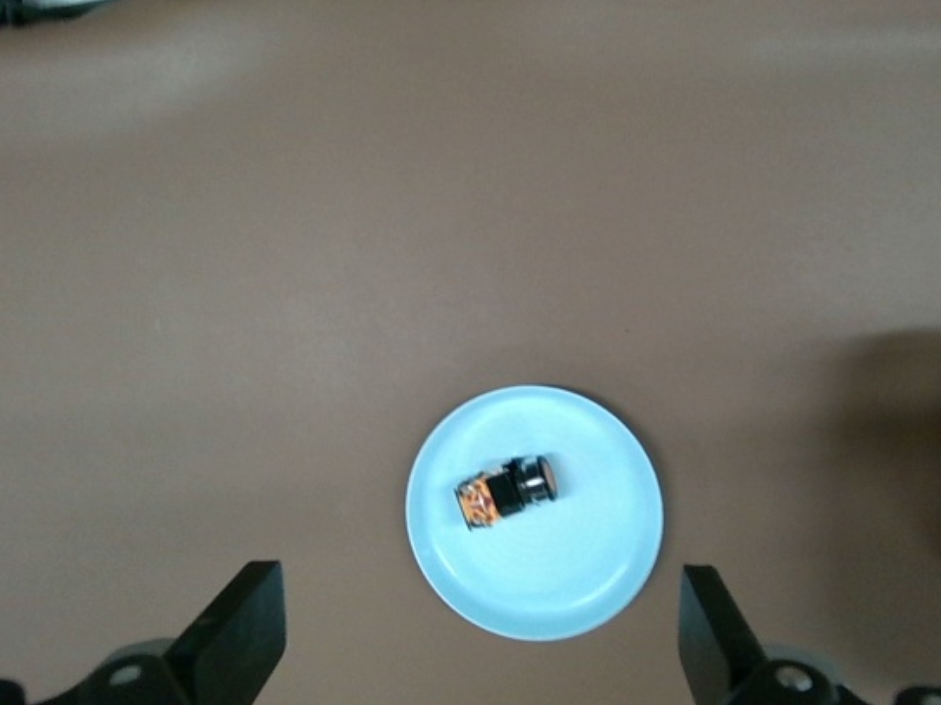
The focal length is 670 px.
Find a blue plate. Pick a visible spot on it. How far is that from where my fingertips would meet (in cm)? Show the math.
Where the fingertips would meet: at (481, 600), depth ≈ 16.4 cm
Blue plate: at (546, 574), depth ≈ 49.5 cm
Forward = object depth − fingertip depth = 49.5 − 16.4 = 33.1 cm
Right of the fingertips ≈ 2.7 cm
Down from the fingertips ≈ 10.6 cm
Straight-line distance = √(forward² + right² + down²) = √(33.1² + 2.7² + 10.6²) = 34.9 cm
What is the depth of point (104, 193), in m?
0.531
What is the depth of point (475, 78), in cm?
49.7
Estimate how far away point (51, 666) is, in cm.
54.7
